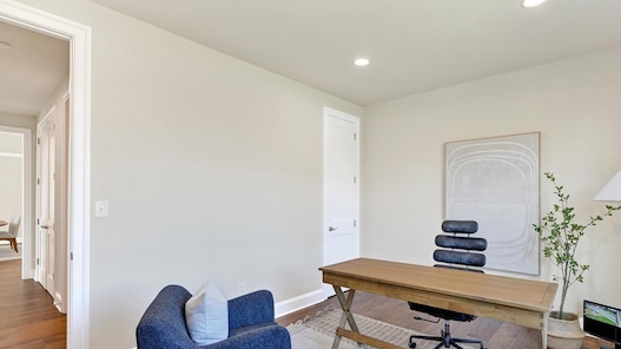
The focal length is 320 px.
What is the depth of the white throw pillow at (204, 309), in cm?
167.3
